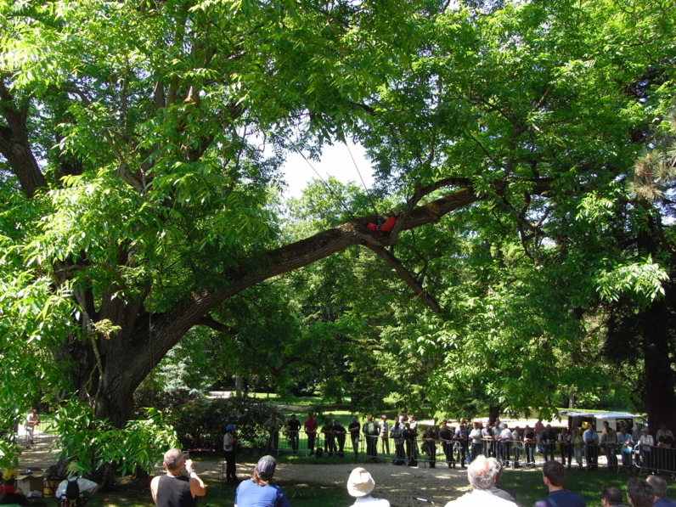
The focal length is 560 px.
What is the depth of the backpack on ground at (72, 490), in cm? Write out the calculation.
Opposite edges: (72, 478), (72, 499)
Real size ≈ 31.9 cm
Size in pixels = 499 - 478 = 21 px
Depth = focal length · real size / size in pixels = 560 · 31.9 / 21 = 850.7 cm
